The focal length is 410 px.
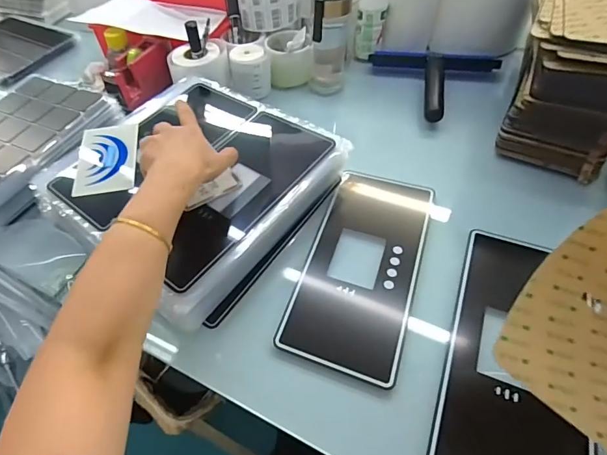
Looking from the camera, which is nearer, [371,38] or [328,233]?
[328,233]

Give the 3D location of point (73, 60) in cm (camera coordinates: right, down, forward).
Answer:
(-54.8, -39.9, 90.3)

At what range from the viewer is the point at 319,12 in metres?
0.63

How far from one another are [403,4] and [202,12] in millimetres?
412

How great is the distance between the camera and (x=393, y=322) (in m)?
0.47

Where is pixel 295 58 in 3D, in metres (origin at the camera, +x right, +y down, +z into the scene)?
(-0.018, -0.300, 0.730)

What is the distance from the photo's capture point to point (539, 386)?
0.34m

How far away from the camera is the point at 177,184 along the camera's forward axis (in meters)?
0.38

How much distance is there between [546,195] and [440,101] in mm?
223

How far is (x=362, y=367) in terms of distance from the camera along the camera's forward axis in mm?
445

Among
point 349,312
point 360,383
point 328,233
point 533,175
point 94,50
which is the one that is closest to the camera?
point 360,383

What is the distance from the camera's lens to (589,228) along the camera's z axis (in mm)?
357

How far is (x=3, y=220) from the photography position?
510 millimetres

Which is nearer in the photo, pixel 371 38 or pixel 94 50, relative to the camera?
pixel 371 38

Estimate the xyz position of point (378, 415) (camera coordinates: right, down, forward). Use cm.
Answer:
(7.0, 18.4, 42.0)

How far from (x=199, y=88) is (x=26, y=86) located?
1.081 feet

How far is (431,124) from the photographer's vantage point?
709mm

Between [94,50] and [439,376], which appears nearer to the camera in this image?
[439,376]

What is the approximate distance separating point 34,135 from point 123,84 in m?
0.18

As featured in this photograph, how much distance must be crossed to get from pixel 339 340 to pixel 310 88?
0.49 metres

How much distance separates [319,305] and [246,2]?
55.0cm

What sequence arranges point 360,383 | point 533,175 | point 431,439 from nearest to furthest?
point 431,439, point 360,383, point 533,175

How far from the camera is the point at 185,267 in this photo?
51.2 cm
